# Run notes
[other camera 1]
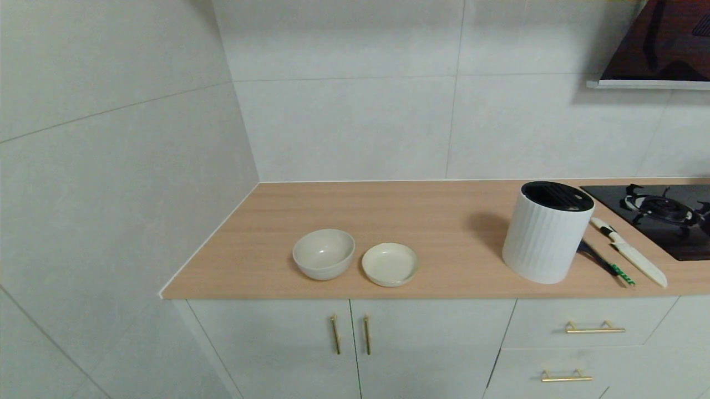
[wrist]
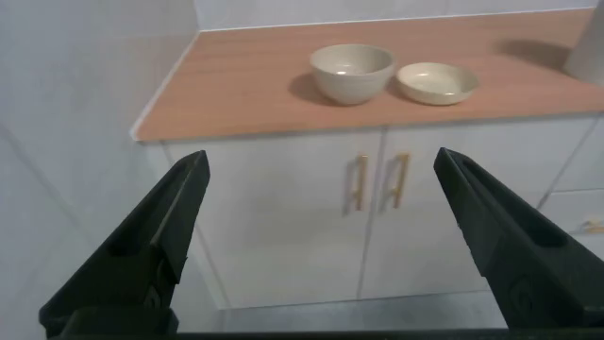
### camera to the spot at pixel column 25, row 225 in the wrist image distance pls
0.302 m

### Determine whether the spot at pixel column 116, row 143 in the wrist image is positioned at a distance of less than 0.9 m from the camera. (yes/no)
yes

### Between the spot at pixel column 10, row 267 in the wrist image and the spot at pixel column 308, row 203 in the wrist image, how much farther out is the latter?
0.370 m

